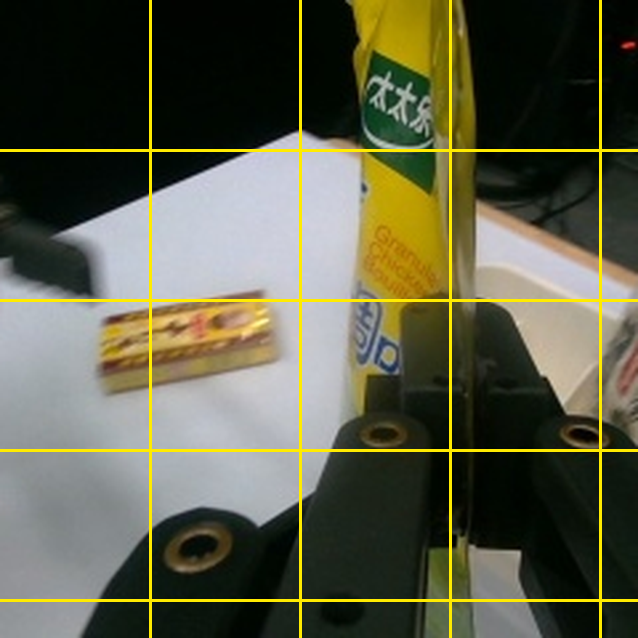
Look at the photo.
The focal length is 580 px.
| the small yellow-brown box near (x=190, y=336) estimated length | 12.3 cm |
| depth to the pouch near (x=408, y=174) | 10.5 cm |
